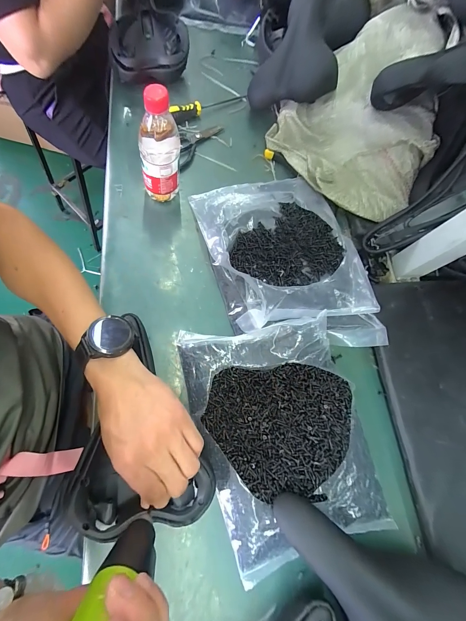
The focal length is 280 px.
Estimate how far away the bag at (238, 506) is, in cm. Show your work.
Endpoints: (181, 331), (261, 581)
Actual size ≈ 35.6 cm
Size in the image = √((261 − 181)² + (581 − 331)²) = 262 px
Depth = focal length × actual size / size in the image = 280 × 35.6 / 262 = 38.0 cm
